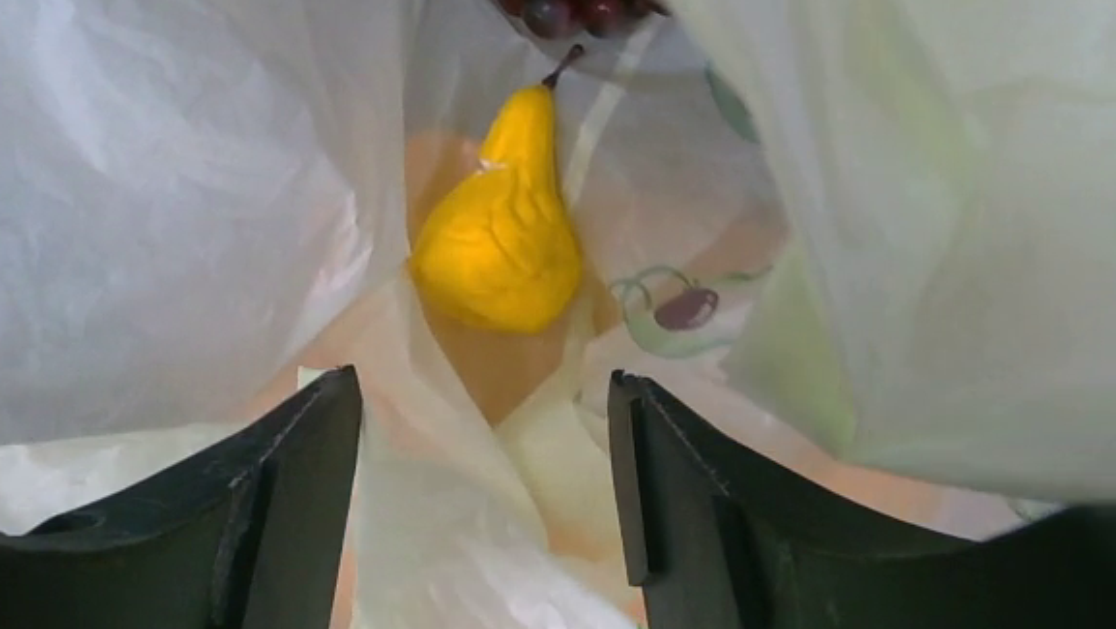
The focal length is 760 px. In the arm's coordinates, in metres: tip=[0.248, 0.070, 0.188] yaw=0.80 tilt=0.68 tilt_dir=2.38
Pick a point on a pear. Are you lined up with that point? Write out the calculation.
Pear: at (498, 244)
Going straight down, the gripper lands at: (494, 289)
Offset right in the image ≈ 0.001 m
Offset up in the image ≈ 0.015 m
Image right, in the arm's axes = (cos(yaw), sin(yaw)) = (cos(0.80), sin(0.80)) = (0.697, 0.717)
Image up, in the arm's axes = (-sin(yaw), cos(yaw)) = (-0.717, 0.697)
Move = offset right × image right + offset up × image up = 0.001 × (0.697, 0.717) + 0.015 × (-0.717, 0.697) = (-0.010, 0.011) m
New position = tip + move = (0.248, 0.070) + (-0.010, 0.011) = (0.238, 0.081) m
Length of the move = √((-0.010)² + 0.011²) = 0.015 m
Lined up (within 0.02 m)? 0.015 < 0.02, so yes
